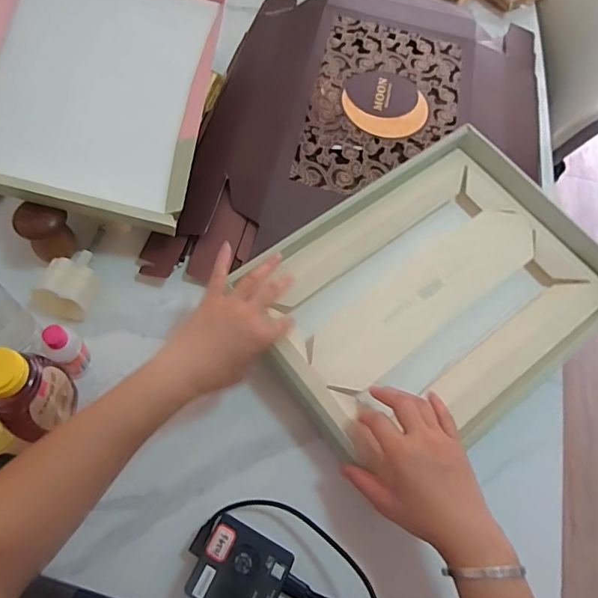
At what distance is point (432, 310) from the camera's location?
567mm

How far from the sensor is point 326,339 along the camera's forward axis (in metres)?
0.55

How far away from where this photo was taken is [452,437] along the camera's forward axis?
458 mm

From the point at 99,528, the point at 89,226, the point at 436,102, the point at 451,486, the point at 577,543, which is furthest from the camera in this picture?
the point at 577,543

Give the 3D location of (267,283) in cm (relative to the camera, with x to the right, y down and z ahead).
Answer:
(-3.6, -1.8, 50.5)

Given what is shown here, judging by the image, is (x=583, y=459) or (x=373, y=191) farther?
(x=583, y=459)

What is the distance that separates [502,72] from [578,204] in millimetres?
1034

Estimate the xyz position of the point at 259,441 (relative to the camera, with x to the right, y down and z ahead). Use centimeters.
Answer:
(-4.7, 15.5, 53.2)

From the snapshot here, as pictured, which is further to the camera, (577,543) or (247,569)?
(577,543)

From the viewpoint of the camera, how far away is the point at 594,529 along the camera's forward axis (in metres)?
1.25

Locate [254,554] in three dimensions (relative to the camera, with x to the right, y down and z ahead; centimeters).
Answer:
(-4.3, 23.2, 44.4)

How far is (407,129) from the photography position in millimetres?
709

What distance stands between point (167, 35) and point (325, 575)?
77.0cm

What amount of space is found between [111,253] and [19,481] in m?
0.33

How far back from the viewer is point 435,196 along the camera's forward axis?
0.65 m

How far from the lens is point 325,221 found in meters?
0.59

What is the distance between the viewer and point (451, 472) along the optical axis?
0.42 metres

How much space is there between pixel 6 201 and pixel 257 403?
46.6 cm

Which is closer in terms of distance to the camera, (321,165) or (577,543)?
(321,165)

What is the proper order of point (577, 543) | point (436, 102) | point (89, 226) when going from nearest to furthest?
1. point (89, 226)
2. point (436, 102)
3. point (577, 543)

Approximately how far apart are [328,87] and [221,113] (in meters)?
0.17

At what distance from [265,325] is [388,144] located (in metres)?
0.37

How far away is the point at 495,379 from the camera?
54.8 cm
